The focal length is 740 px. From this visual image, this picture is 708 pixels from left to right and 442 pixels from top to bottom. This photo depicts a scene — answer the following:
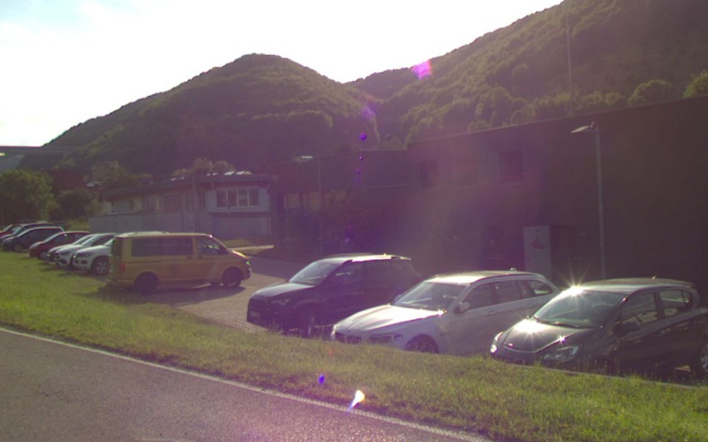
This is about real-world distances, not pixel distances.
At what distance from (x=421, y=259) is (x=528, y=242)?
7.72 m

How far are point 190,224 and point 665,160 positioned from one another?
153ft

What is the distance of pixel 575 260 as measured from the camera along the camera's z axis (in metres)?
27.1

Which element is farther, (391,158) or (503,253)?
(391,158)

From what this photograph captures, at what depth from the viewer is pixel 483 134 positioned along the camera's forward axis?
28.9 metres

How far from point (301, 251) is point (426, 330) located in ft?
87.4

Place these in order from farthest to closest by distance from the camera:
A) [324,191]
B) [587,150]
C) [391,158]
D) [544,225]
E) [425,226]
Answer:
[324,191], [391,158], [425,226], [544,225], [587,150]

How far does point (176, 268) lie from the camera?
2467 cm

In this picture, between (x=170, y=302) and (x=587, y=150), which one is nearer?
(x=170, y=302)

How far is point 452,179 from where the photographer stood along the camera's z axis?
30901 mm

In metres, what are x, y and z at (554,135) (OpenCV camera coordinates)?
(7.01, -2.94, 26.04)

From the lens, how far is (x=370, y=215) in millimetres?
32933

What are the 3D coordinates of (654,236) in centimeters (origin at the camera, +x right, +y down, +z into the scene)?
(919, 44, 2289)

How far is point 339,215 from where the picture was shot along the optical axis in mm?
33475

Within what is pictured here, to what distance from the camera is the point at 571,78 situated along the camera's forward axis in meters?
39.5

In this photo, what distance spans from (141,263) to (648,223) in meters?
16.1

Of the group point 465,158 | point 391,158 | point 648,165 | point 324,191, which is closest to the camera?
point 648,165

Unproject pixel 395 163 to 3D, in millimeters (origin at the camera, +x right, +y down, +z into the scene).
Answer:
(2097, -2862, 37492)

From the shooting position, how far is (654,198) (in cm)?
2293

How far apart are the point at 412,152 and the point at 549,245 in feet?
28.8

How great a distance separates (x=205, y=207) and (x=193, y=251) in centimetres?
3765

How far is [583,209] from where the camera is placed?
989 inches
